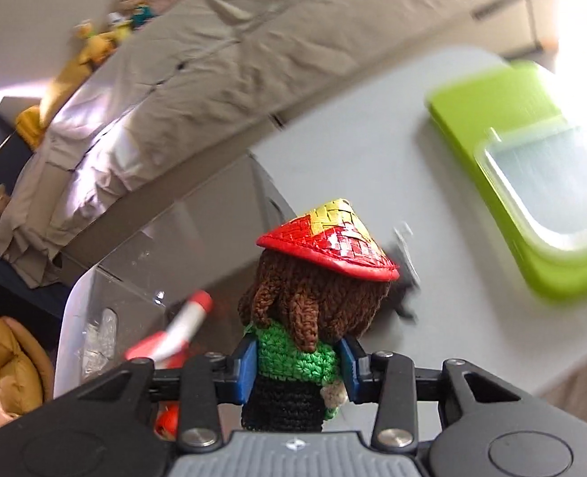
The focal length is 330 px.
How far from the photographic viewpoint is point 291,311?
117mm

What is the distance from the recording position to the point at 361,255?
116 millimetres

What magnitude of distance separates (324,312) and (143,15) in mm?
1728

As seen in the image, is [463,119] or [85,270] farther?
[85,270]

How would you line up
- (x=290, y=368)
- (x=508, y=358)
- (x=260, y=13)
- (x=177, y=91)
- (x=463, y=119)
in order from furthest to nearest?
(x=260, y=13)
(x=177, y=91)
(x=463, y=119)
(x=508, y=358)
(x=290, y=368)

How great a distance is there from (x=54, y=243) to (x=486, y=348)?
1.485 meters

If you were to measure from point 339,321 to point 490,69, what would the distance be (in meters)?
0.591

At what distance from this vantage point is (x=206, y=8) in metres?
1.182

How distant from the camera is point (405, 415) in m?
0.063

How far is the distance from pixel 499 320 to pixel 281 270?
26.5cm

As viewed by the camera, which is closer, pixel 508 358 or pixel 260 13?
pixel 508 358

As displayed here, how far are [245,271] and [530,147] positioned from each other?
42.0cm

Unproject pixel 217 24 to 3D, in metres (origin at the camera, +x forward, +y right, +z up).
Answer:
(1.240, -0.337, 0.960)

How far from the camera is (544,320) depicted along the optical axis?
24.9 centimetres

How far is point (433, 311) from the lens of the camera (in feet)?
1.041

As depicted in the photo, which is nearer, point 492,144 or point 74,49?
point 492,144

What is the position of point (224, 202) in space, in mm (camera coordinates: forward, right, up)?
(403, -85, 45)

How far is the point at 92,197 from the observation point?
105.7 centimetres

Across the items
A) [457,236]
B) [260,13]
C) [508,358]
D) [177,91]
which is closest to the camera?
[508,358]

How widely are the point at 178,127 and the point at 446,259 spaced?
0.903 metres

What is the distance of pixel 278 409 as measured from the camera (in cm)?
11.1

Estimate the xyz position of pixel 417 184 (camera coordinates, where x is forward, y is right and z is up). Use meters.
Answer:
(0.415, 0.162, 0.073)

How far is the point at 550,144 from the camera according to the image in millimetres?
309
